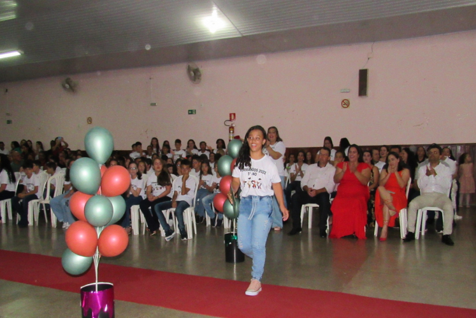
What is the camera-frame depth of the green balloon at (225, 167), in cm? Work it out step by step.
Opposite edges: (225, 155), (225, 176)
True size across the line of sight ≈ 22.8 cm
Size in the image = 176 - 155 = 21 px
Focal length ≈ 430 px
Depth = focal length × true size / size in the image = 430 × 22.8 / 21 = 466.9 cm
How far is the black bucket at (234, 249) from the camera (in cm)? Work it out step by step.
Opposite edges: (233, 233), (234, 263)
True size across the line of sight ≈ 32.9 cm
Size in the image = √((234 - 233)² + (263 - 233)²) = 30 px
Depth = focal length × true size / size in the image = 430 × 32.9 / 30 = 471.6 cm
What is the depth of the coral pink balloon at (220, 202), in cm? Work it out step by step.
Opposite edges: (222, 192), (216, 210)
True size across the line of sight ≈ 22.4 cm
Size in the image = √((222 - 216)² + (210 - 192)²) = 19 px
Depth = focal length × true size / size in the image = 430 × 22.4 / 19 = 506.9 cm
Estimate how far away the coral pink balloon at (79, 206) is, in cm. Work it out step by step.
Opposite edges: (82, 192), (76, 218)
True size across the line of sight ≈ 19.4 cm
Size in the image = √((82 - 76)² + (218 - 192)²) = 27 px
Depth = focal length × true size / size in the image = 430 × 19.4 / 27 = 309.0 cm
